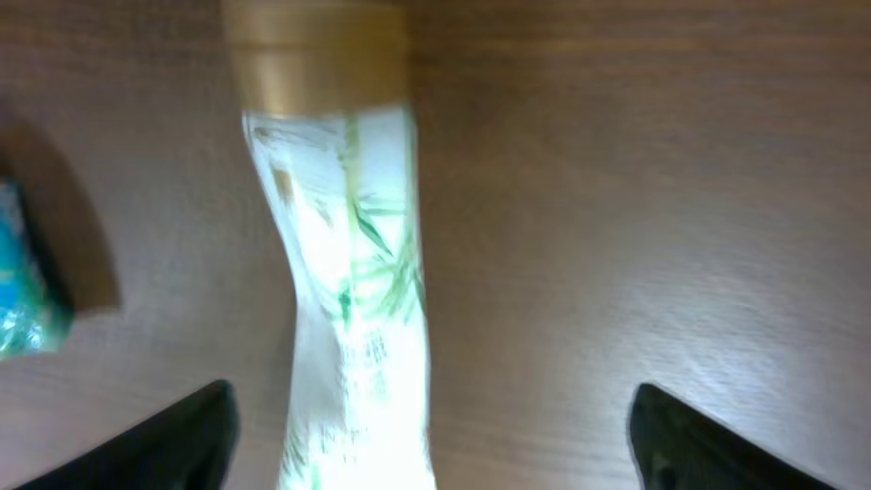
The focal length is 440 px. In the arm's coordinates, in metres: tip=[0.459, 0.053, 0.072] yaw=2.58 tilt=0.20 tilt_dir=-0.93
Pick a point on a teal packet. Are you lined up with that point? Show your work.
Teal packet: pixel (34, 305)
Where the gripper would land: (471, 261)
Offset right in the image ≈ -0.192 m
Offset up in the image ≈ -0.029 m
Image right, in the arm's axes = (cos(yaw), sin(yaw)) = (cos(2.58), sin(2.58)) = (-0.846, 0.533)
Image up, in the arm's axes = (-sin(yaw), cos(yaw)) = (-0.533, -0.846)
Move = offset right · image right + offset up · image up = -0.192 · (-0.846, 0.533) + (-0.029) · (-0.533, -0.846) = (0.178, -0.078) m
Goal = tip + move = (0.459, 0.053) + (0.178, -0.078) = (0.637, -0.025) m
Distance to move = √(0.178² + (-0.078)²) = 0.194 m
Lined up (within 0.02 m)? 0.194 ≥ 0.02, so no
